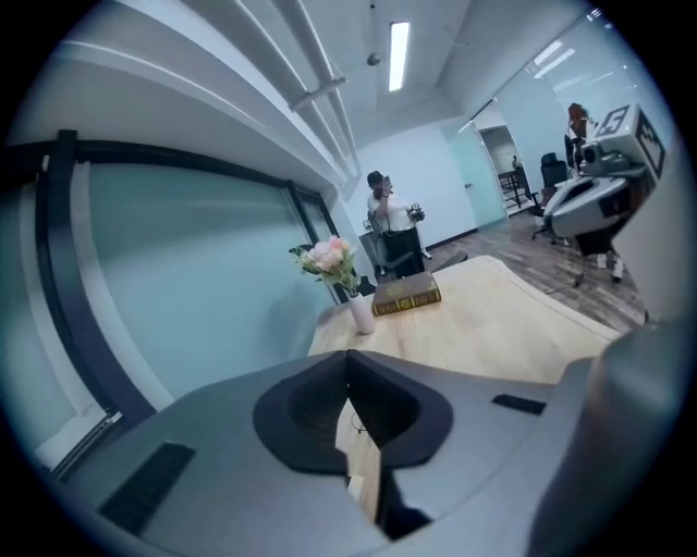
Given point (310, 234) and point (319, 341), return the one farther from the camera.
point (310, 234)
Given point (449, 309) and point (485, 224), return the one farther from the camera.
point (485, 224)
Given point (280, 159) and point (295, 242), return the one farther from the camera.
point (295, 242)
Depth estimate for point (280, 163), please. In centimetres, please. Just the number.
109.1
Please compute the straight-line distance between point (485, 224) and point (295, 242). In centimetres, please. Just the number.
363.0
